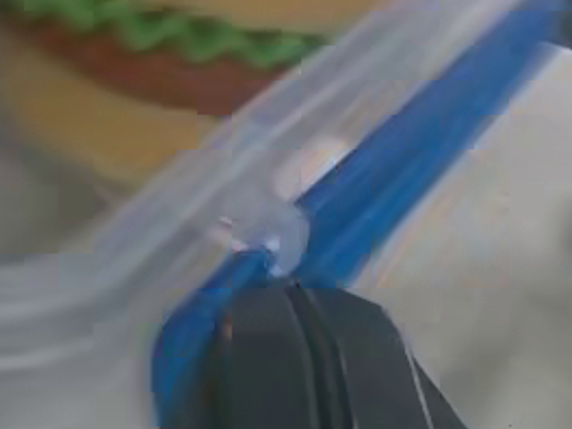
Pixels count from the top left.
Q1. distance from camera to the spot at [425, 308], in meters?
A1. 0.205

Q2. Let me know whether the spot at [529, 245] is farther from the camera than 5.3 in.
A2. yes

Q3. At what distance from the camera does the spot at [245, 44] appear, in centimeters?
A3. 16.5

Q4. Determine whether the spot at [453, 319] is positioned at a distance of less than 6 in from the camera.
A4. no

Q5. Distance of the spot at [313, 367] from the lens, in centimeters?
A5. 7.1

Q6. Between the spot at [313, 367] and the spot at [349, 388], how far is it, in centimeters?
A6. 0.4

